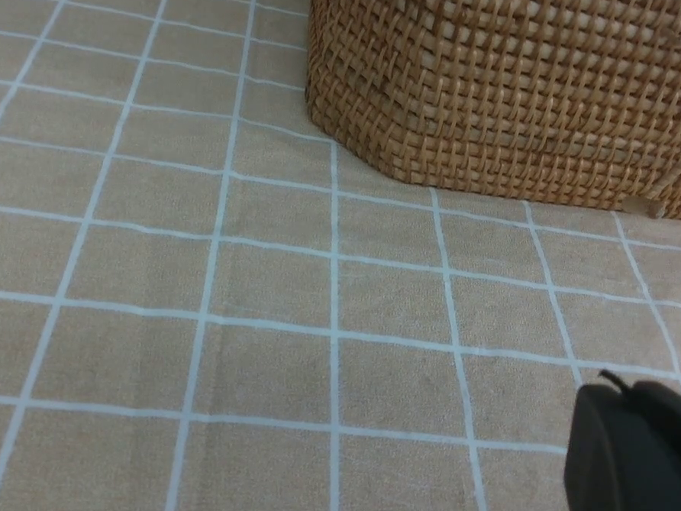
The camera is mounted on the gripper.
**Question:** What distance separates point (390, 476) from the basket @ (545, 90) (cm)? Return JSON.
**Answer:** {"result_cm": 16.5}

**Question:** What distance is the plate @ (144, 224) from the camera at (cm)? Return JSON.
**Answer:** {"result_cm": null}

